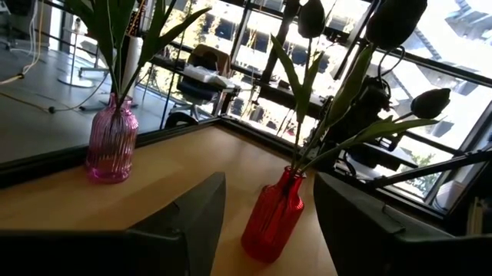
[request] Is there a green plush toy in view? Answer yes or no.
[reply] No
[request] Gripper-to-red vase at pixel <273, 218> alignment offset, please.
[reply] Needs 0.8 inches to the right and 5.9 inches down to point at the red vase at pixel <273, 218>.
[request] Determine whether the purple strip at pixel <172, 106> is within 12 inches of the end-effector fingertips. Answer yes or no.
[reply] I don't see the purple strip anywhere in the frame.
